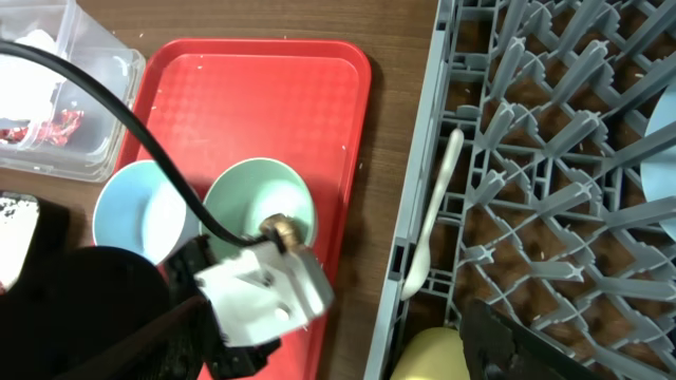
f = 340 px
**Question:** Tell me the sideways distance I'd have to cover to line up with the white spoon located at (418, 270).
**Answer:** right: 6.5 centimeters

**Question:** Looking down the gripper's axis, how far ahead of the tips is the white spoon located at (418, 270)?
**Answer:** 14.8 centimeters

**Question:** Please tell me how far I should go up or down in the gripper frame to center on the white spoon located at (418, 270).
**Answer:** down: 10.0 centimeters

